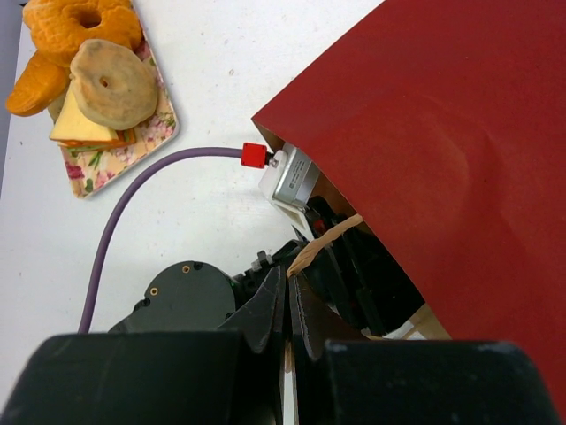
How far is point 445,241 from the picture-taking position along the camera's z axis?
0.467 feet

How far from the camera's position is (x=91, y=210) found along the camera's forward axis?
1.739 feet

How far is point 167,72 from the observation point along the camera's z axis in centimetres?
49.6

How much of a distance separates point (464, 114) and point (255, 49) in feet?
1.176

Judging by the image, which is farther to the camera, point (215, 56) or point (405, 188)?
point (215, 56)

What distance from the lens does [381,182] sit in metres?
0.148

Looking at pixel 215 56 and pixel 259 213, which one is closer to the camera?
pixel 259 213

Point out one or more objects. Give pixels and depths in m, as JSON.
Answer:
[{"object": "tray", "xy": [150, 133], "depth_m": 0.494}]

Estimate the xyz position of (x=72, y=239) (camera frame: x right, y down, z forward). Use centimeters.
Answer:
(-34.0, 3.4, 54.0)

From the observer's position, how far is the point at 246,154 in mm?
260

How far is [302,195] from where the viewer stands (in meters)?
0.229

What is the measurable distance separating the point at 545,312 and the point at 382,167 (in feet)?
0.281

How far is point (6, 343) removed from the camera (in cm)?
57.8

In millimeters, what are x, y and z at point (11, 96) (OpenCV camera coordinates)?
(-384, -166, 472)

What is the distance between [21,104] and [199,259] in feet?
1.070

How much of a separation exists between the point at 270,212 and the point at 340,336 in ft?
1.123

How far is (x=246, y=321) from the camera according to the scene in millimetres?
87

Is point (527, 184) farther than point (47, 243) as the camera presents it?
No
